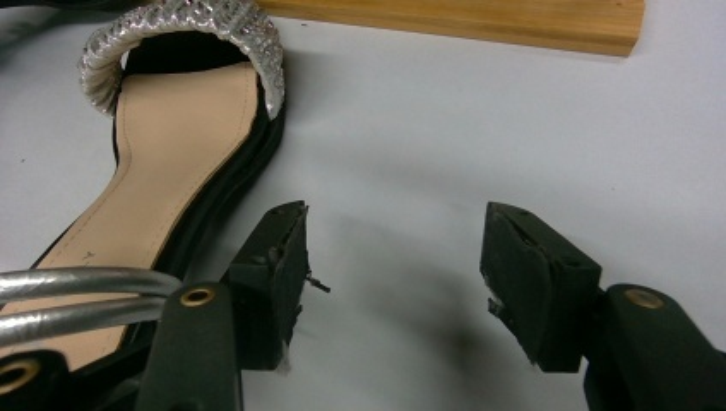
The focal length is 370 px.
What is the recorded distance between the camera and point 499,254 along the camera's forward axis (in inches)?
3.54

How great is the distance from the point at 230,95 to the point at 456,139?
0.328 ft

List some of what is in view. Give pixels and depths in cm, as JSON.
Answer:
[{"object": "three-tier bamboo rack", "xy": [463, 21], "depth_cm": 16.5}]

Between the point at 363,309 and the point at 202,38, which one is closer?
the point at 363,309

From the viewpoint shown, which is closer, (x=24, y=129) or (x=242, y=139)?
(x=242, y=139)

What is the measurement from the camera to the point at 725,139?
0.127 meters

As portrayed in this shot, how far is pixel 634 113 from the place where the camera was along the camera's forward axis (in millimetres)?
138

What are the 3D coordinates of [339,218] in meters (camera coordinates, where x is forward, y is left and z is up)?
(0.145, 0.009, -0.005)

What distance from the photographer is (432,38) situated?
17.7 cm

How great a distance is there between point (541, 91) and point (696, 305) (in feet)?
0.295

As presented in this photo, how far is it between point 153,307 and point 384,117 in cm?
11.6

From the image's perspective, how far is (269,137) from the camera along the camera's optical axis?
15.8cm

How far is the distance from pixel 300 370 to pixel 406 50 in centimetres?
14.5

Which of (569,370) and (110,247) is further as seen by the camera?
(110,247)

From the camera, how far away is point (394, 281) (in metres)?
0.130

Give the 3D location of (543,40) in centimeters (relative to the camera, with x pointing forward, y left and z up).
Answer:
(15.6, -7.7, 7.0)

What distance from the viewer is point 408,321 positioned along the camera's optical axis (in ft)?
0.402

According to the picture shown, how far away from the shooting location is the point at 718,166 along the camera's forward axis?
0.123 m
